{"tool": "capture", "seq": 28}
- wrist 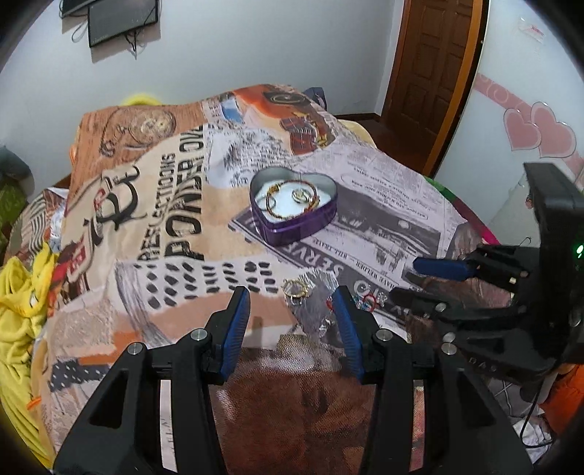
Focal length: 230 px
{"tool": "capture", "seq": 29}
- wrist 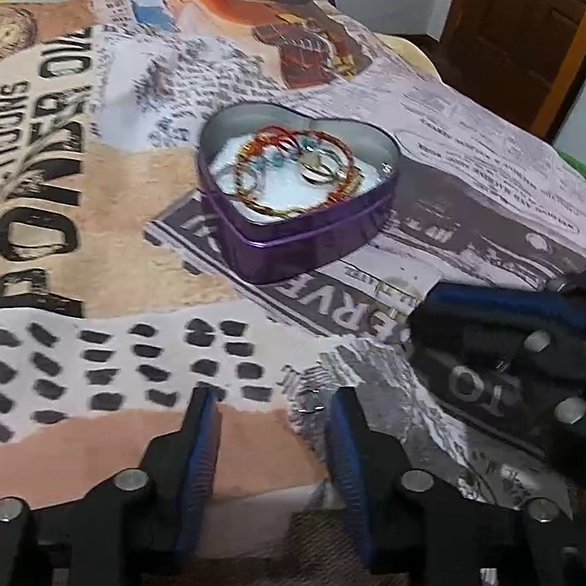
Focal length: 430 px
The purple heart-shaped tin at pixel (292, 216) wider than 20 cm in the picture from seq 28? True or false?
false
